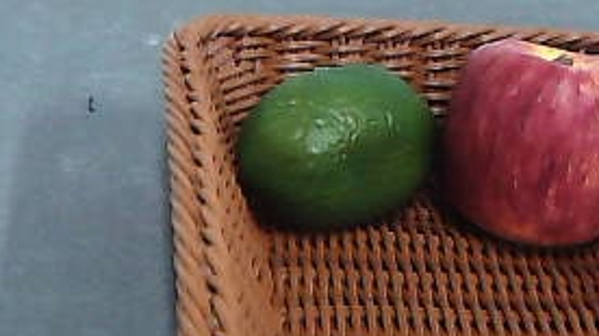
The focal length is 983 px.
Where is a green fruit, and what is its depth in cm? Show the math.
Pixel: (337, 148)
Endpoints: (240, 162), (435, 132)
Size in the image = √((435 − 240)² + (162 − 132)²) = 197 px
Real size ≈ 7.2 cm
Depth = focal length × real size ÷ size in the image = 983 × 7.2 ÷ 197 = 35.9 cm
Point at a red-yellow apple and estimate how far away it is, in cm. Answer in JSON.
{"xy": [549, 137], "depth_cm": 32.8}
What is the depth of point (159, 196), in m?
0.403
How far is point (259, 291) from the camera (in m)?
0.302
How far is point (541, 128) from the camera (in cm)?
32.9
